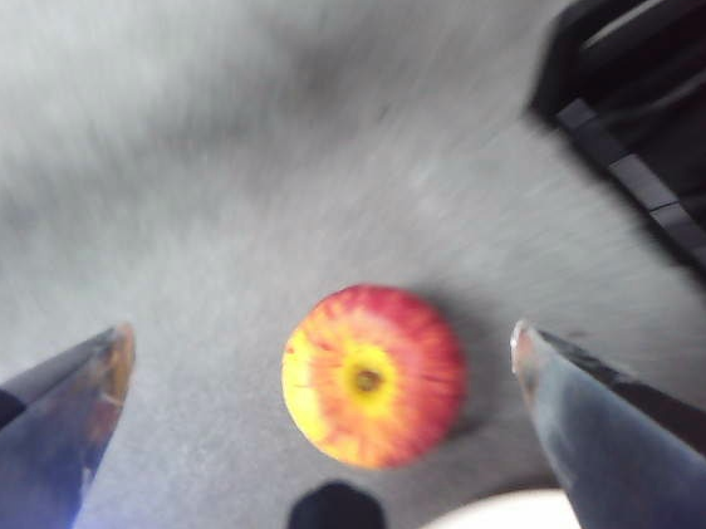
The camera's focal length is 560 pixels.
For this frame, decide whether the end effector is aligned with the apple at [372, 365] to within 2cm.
no
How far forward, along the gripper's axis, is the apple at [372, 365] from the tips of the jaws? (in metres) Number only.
0.054
